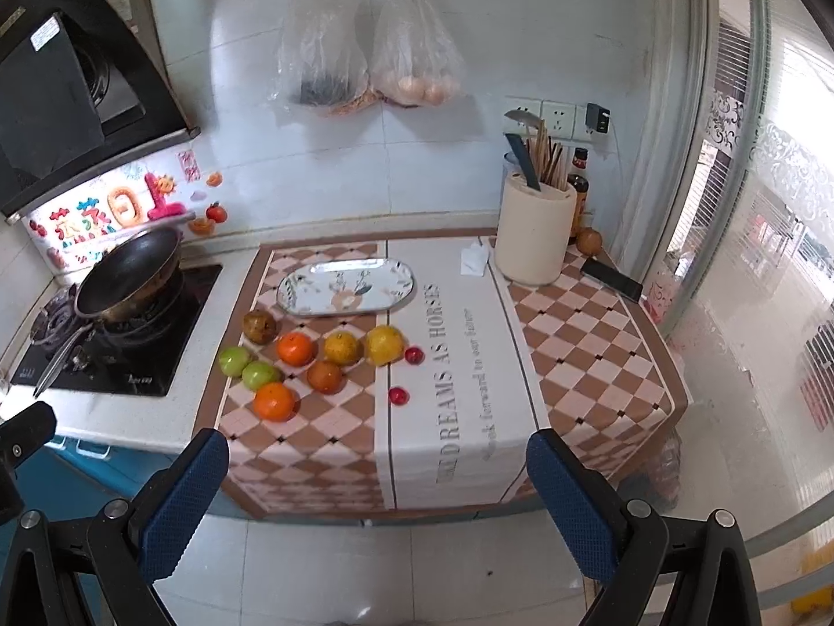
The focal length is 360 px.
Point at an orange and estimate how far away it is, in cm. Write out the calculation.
Pixel: (274, 401)
Edge pixels: (274, 382), (274, 420)
Size in pixels = 420 - 382 = 38 px
Physical size ≈ 5.8 cm
Distance from the camera = focal length · physical size / size in pixels = 360 · 5.8 / 38 = 54.9 cm
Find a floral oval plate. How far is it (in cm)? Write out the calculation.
Pixel: (358, 286)
Edge pixels: (277, 291), (413, 283)
Size in pixels = √((413 - 277)² + (291 - 283)²) = 136 px
Physical size ≈ 27.8 cm
Distance from the camera = focal length · physical size / size in pixels = 360 · 27.8 / 136 = 73.6 cm
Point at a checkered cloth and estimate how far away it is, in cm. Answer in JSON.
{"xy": [603, 388], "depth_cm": 51.7}
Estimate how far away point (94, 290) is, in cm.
66.6
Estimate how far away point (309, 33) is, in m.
0.45
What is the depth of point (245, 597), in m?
0.91
